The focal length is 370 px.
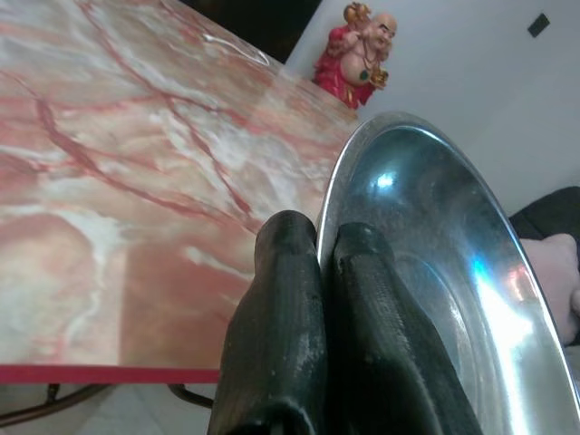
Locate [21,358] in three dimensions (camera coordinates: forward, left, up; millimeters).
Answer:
(164, 122, -64)

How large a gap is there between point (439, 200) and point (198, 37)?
0.630 metres

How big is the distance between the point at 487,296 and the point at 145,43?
1.689 ft

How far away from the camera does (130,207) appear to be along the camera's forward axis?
0.881ft

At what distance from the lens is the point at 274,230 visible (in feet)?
0.308

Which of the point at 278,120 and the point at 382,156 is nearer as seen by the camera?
the point at 382,156

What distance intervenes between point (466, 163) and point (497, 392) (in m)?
0.122

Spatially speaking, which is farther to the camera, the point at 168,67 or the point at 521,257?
the point at 168,67

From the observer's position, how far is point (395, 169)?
0.170m

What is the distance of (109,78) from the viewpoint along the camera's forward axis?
1.247 feet

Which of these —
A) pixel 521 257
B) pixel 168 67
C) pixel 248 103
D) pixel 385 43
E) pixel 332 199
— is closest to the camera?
pixel 332 199

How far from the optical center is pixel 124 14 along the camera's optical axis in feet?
1.774

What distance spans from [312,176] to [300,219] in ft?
1.357

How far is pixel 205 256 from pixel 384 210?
157mm

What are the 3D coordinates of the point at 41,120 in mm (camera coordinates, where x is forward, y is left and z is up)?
(277, 191, 72)

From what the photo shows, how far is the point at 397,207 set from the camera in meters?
0.177

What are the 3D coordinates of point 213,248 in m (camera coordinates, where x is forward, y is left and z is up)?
(0.289, 0.062, -0.026)

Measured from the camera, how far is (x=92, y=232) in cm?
23.4

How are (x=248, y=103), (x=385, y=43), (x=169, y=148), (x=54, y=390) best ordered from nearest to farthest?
(x=169, y=148) < (x=248, y=103) < (x=54, y=390) < (x=385, y=43)

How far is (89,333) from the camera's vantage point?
0.189 meters

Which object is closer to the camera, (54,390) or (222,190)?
(222,190)

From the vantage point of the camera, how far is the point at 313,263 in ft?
0.256

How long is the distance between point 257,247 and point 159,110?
0.347 meters
